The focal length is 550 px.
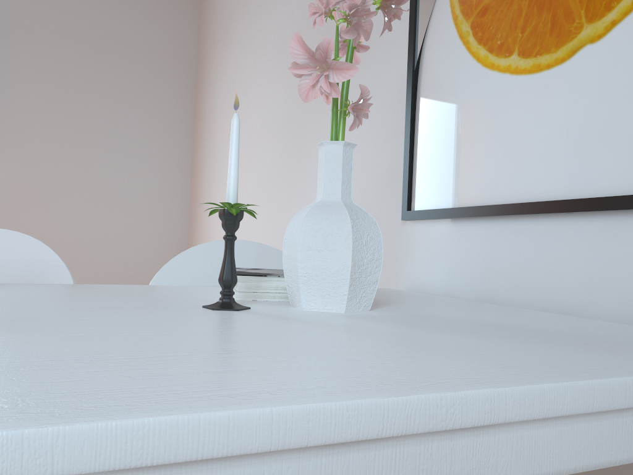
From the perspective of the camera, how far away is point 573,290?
0.88 meters

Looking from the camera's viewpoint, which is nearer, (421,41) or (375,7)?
(421,41)

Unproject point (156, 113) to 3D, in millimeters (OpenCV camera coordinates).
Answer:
(-864, -707, 3287)

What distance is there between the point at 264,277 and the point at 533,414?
21.4 inches

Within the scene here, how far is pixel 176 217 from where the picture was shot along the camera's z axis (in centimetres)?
333

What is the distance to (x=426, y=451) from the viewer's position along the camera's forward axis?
0.34 m

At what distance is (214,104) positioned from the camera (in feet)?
9.71

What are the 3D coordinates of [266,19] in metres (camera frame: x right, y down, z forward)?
(-0.14, -0.88, 2.27)

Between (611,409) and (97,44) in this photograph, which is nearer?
(611,409)

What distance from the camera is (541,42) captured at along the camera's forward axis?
0.95 meters

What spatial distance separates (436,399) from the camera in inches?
13.3

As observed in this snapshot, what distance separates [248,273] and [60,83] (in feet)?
8.69

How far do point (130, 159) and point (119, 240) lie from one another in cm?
48

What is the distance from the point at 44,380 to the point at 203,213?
276 cm

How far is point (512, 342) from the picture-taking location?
554 mm

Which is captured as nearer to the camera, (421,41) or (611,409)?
(611,409)

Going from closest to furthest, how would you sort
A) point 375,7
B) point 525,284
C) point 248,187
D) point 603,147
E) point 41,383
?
point 41,383
point 603,147
point 525,284
point 375,7
point 248,187

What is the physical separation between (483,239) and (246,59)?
174cm

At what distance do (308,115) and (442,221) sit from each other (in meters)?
0.80

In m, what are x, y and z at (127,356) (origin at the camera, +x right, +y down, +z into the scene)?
(-0.13, 0.09, 0.40)

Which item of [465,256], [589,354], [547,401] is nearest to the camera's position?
[547,401]

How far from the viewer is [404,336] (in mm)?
560

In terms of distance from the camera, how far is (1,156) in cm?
295
